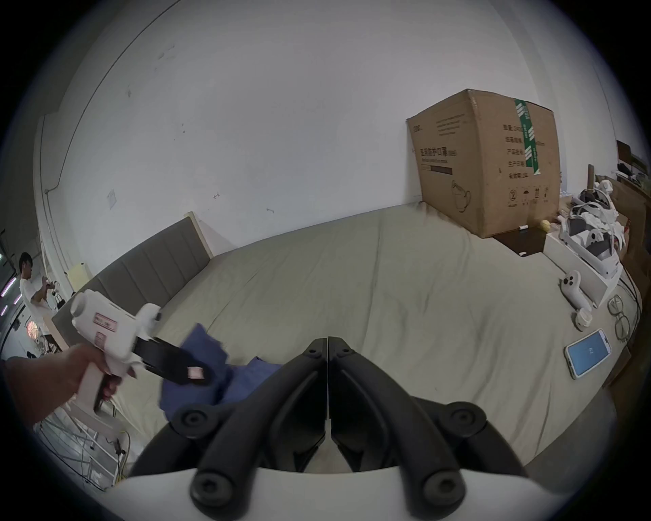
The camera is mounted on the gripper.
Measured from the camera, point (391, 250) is 62.4 cm away.
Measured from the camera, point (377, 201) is 108.3 cm away.
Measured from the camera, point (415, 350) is 29.4 cm away.
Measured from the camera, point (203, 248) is 121.0 cm away.
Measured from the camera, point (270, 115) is 87.2 cm away.
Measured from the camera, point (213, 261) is 118.7 cm away.
